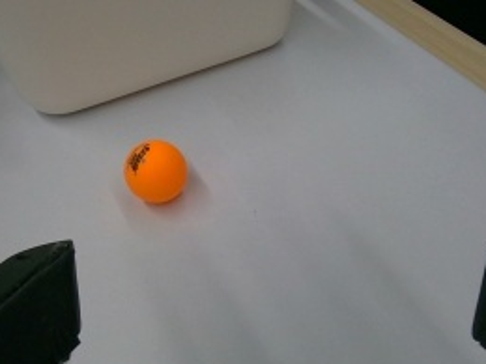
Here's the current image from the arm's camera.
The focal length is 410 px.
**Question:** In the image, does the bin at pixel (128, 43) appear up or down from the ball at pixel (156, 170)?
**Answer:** Up.

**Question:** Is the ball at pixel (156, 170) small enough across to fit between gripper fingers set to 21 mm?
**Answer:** No.

